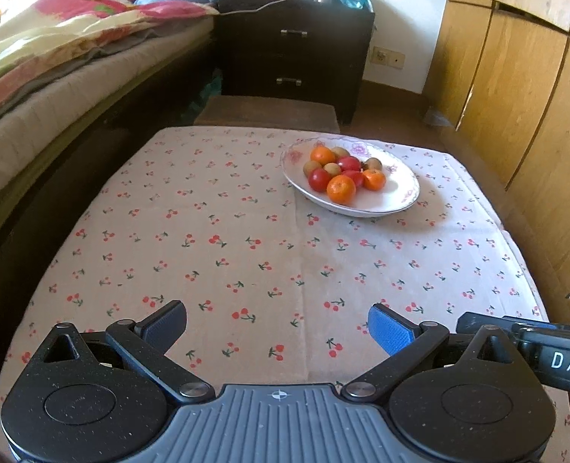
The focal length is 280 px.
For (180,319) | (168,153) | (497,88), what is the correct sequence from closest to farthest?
(180,319) → (168,153) → (497,88)

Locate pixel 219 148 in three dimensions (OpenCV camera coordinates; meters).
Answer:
(-0.103, -0.133, 0.430)

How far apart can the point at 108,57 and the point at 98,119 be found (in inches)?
4.38

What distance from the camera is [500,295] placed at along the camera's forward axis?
0.26 meters

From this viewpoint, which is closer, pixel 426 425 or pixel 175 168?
pixel 426 425

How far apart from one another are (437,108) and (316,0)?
2.525 feet

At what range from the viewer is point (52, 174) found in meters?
0.25

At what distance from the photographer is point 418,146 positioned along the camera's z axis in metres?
1.07

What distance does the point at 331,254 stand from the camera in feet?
0.94

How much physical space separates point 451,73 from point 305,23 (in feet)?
2.34

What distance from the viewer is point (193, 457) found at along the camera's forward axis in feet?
0.12

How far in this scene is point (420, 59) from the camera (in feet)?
3.83

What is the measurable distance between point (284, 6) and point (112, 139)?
30.99 inches

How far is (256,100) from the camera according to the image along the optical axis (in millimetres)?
578

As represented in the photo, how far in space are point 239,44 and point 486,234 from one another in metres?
0.98

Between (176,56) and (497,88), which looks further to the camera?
(497,88)

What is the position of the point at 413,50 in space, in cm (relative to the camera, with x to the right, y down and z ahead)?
(66.7, -94.2, 114.0)

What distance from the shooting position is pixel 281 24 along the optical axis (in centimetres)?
80.3

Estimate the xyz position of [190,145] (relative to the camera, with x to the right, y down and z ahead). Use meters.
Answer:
(-0.153, -0.141, 0.428)

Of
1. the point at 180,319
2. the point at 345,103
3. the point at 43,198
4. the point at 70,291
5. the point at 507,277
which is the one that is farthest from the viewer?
the point at 345,103

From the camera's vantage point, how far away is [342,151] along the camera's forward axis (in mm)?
389

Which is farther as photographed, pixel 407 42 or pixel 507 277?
pixel 407 42

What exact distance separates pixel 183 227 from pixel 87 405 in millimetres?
257
